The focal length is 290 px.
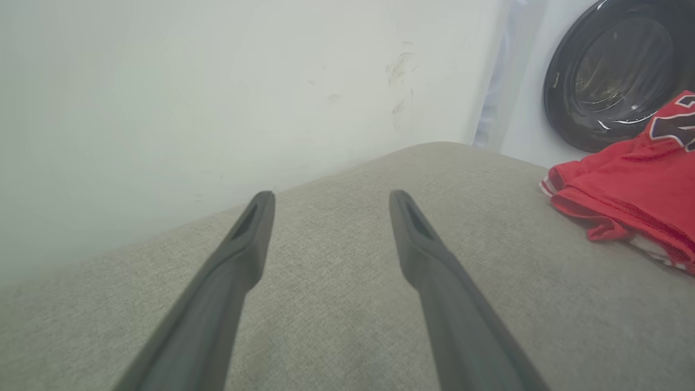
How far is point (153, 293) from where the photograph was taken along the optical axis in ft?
0.647

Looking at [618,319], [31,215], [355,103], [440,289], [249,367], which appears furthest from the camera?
[355,103]

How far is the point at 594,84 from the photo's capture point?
78.3 centimetres

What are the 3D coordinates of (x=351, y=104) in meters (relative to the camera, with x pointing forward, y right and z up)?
(0.574, 0.008, 0.182)

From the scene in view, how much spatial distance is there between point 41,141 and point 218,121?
19.1 cm

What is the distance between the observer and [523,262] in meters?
0.240

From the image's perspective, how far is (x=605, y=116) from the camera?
821 millimetres

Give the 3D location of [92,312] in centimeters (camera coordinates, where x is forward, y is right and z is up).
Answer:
(18.2, -16.4, -7.6)

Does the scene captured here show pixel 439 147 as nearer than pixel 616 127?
Yes

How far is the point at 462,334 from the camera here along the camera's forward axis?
0.063 m

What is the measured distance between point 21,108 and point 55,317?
232 millimetres

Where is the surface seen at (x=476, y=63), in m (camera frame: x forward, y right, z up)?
(0.822, 0.370, 0.381)

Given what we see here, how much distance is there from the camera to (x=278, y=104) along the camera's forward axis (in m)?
0.464

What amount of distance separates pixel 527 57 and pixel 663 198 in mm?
649

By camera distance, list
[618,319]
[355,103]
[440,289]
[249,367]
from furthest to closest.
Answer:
[355,103], [618,319], [249,367], [440,289]

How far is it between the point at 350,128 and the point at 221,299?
557 millimetres

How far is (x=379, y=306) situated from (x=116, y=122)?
35.6 centimetres

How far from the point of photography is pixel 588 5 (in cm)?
67.8

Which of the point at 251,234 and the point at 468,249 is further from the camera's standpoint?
the point at 468,249

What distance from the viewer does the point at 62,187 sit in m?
0.313

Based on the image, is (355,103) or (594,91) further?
(594,91)

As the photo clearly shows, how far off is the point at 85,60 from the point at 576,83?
1046 mm

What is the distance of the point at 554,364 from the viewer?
0.167 meters
